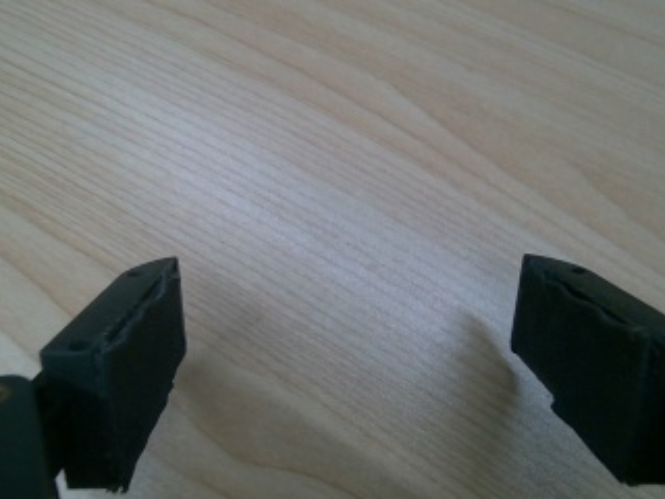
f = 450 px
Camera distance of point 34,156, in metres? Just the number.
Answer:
0.126
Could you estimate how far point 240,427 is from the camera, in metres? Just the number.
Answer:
0.099
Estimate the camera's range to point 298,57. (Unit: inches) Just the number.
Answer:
5.8
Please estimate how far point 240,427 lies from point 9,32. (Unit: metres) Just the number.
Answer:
0.152
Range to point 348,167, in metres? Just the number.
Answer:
0.130
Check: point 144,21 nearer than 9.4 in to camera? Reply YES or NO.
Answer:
YES
